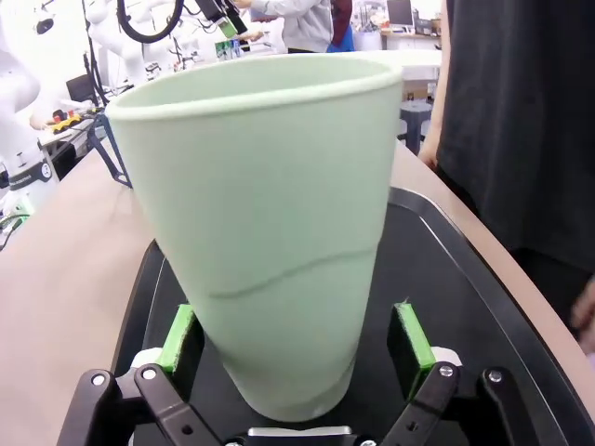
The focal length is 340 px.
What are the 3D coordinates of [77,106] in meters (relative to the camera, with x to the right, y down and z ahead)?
(-1.601, -0.896, 1.952)

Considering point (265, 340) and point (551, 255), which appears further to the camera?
point (551, 255)

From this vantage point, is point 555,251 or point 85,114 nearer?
point 555,251

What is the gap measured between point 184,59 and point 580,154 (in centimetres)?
359.7

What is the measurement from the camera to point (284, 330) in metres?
0.097

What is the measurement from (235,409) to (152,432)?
0.054m

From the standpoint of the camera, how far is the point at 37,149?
2.038ft

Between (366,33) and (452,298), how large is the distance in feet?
12.605

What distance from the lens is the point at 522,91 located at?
0.242 meters

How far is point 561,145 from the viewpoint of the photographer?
23.3 centimetres

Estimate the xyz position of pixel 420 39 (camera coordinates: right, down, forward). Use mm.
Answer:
(1376, -2150, 3199)

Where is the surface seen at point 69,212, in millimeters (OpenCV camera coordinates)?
(-338, -26, 416)

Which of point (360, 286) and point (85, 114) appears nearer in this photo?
point (360, 286)

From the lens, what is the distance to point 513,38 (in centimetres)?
22.4

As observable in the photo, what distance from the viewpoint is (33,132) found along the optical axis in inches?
23.90

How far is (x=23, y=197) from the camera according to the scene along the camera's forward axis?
24.20 inches

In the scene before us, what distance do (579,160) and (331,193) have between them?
29.7cm

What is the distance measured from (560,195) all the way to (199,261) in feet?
1.049

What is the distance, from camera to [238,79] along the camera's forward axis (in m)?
0.116

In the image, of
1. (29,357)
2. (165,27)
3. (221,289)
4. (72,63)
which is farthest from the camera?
(72,63)

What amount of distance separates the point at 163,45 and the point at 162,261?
243.1 centimetres

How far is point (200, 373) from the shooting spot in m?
0.195

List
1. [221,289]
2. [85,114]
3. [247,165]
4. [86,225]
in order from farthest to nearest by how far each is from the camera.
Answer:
[85,114], [86,225], [221,289], [247,165]
